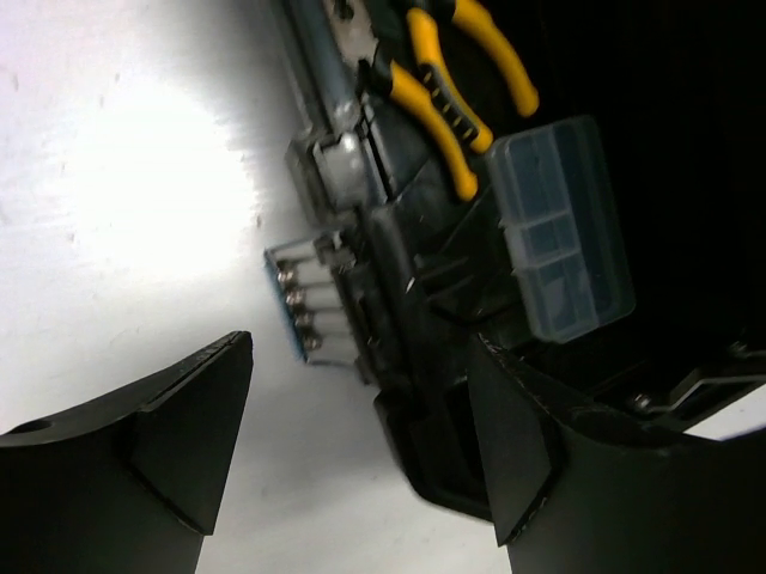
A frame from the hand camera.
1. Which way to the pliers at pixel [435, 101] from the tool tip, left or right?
That's right.
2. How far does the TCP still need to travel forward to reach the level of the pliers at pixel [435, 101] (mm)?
The pliers at pixel [435, 101] is 156 millimeters ahead.
